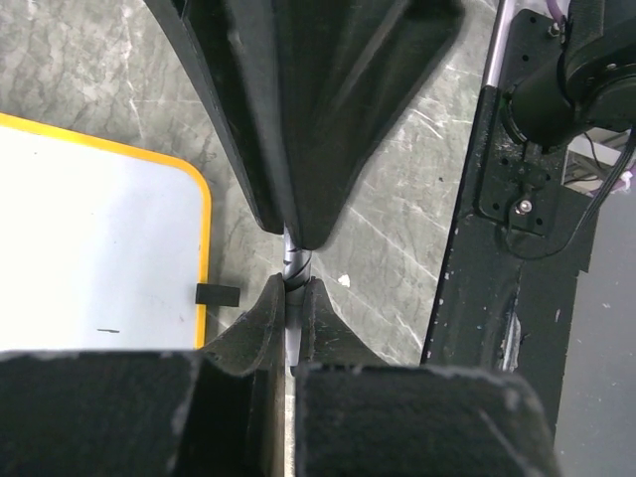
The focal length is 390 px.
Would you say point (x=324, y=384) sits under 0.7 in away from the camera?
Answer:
No
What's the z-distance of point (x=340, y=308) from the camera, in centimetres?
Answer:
Approximately 29 cm.
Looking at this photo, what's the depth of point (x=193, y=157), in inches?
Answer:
Its depth is about 11 in.
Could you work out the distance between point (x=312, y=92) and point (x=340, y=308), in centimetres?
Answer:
I'd say 22 cm.
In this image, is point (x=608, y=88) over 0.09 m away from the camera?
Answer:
Yes
